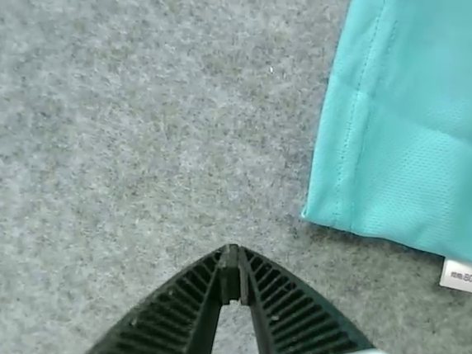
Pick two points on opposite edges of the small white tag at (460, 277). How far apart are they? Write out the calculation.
Physical size ~ 1.2 cm
Opposite edges: (458, 289), (464, 262)
Apparent size = sqrt((464 - 458)**2 + (289 - 262)**2) = 28 px
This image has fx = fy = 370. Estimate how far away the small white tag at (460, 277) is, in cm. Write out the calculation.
Depth = focal length * physical size / apparent size = 370 * 1.2 / 28 = 15.9 cm
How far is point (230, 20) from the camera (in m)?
0.151
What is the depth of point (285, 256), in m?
0.160
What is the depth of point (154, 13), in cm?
15.3
